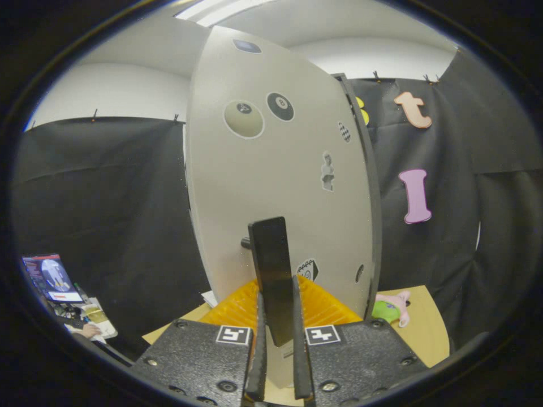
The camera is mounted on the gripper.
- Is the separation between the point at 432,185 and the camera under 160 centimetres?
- Yes
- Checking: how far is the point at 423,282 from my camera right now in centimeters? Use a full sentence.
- The point at 423,282 appears at a camera distance of 71.0 centimetres.
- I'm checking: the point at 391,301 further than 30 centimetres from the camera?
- Yes
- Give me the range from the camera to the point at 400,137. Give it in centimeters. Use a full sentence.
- The distance between the lens and the point at 400,137 is 73.4 centimetres.
